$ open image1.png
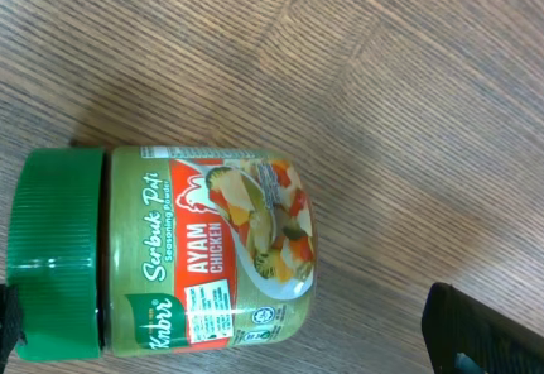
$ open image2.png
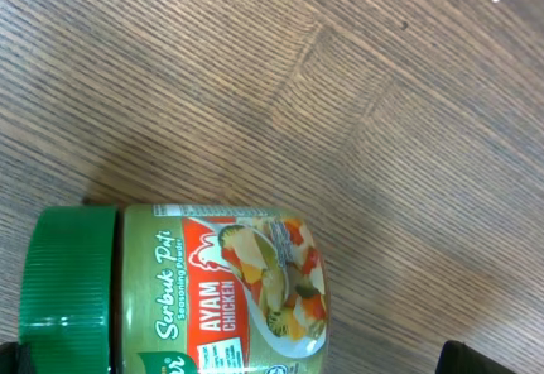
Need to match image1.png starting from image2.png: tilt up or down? Down
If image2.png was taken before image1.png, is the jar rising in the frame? Yes
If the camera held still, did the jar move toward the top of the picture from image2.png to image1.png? Yes
